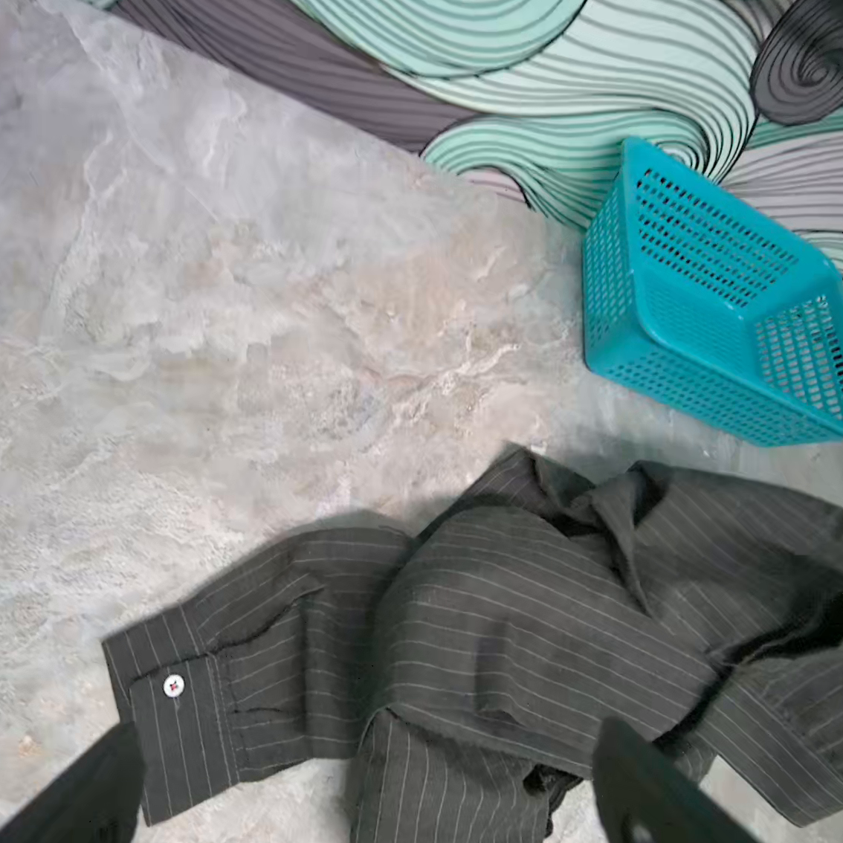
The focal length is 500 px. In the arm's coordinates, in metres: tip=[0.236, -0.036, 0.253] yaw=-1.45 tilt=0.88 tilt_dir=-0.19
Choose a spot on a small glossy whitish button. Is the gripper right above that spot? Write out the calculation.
Small glossy whitish button: pixel (172, 684)
Going straight down, the gripper lands at: (221, 682)
Offset right in the picture ≈ -0.029 m
Offset up in the picture ≈ 0.000 m
Picture right, in the arm's axes = (cos(yaw), sin(yaw)) = (cos(-1.45), sin(-1.45)) = (0.121, -0.993)
Picture up, in the arm's axes = (-sin(yaw), cos(yaw)) = (0.993, 0.121)
Move = offset right × picture right + offset up × picture up = -0.029 × (0.121, -0.993) + 0.000 × (0.993, 0.121) = (-0.004, 0.029) m
Goal = tip + move = (0.236, -0.036) + (-0.004, 0.029) = (0.232, -0.007) m
Distance to move = √((-0.004)² + 0.029²) = 0.029 m
Lined up (within 0.02 m)? 0.029 ≥ 0.02, so no
